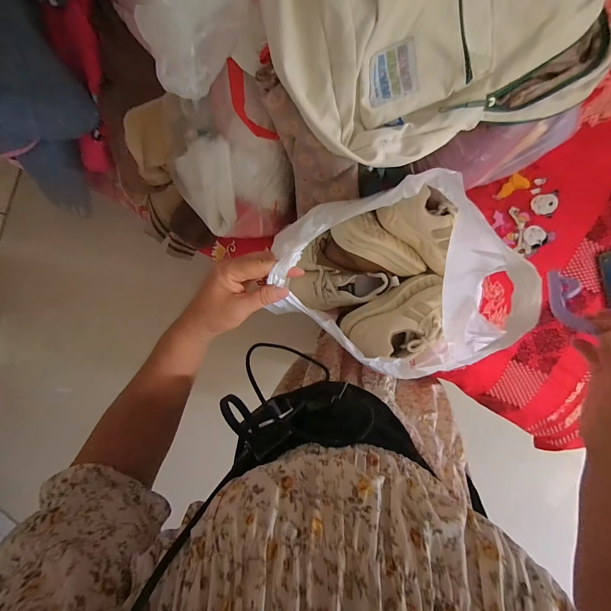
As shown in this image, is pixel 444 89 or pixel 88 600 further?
pixel 444 89

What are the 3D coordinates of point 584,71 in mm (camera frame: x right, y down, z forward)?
(370, -310, 399)

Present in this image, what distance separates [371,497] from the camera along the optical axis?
0.202 meters

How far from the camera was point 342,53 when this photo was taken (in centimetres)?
34.5

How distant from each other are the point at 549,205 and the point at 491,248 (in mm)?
400

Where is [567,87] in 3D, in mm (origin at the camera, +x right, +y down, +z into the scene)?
(365, -304, 420)

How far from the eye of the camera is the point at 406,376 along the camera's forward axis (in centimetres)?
46.9

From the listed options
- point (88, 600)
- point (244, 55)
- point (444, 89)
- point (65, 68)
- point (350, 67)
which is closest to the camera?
point (88, 600)

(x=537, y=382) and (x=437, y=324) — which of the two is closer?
(x=437, y=324)

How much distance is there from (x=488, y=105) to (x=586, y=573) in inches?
21.14

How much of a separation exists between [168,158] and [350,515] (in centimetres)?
73.7

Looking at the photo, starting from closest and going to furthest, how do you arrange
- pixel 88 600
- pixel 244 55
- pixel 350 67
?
pixel 88 600 < pixel 350 67 < pixel 244 55

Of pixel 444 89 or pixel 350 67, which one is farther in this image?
pixel 444 89

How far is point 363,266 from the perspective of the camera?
0.600 metres

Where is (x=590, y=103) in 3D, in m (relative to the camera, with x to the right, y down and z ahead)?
(0.591, -0.418, 0.624)

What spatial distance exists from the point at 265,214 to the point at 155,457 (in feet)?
1.604

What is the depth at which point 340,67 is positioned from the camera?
35.8 cm

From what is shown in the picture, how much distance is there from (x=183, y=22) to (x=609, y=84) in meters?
0.830

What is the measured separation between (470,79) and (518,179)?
34.9cm

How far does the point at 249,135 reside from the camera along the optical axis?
56.2 cm

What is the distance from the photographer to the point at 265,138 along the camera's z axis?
57.5 cm

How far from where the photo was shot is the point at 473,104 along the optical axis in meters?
0.411

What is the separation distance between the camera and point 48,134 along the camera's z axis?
2.043ft
